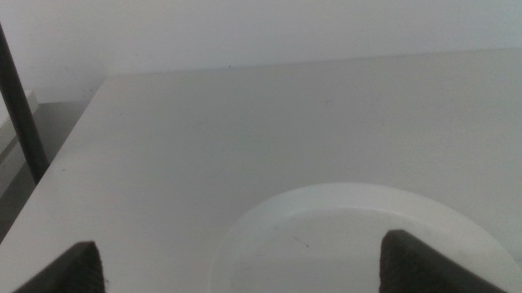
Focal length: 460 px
Determine if the end effector, advanced 21 centimetres along its pointing direction, would still be short of the dark rod at pixel x=12, y=90. -> Yes
Work out how far left or right the dark rod at pixel x=12, y=90 is from the claw. Round it. Write numbers in words. -> Left nineteen centimetres
